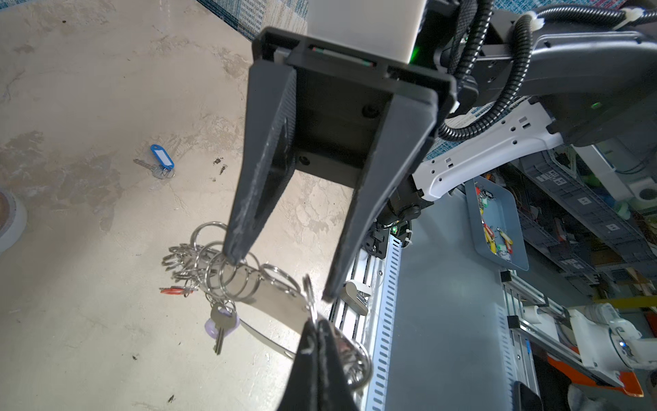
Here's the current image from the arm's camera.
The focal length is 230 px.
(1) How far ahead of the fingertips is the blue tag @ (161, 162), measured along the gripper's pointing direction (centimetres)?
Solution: 31.0 cm.
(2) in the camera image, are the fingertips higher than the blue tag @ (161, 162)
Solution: No.
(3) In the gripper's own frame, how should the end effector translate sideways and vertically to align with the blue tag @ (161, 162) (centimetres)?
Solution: Left by 25.2 cm, then down by 3.4 cm.
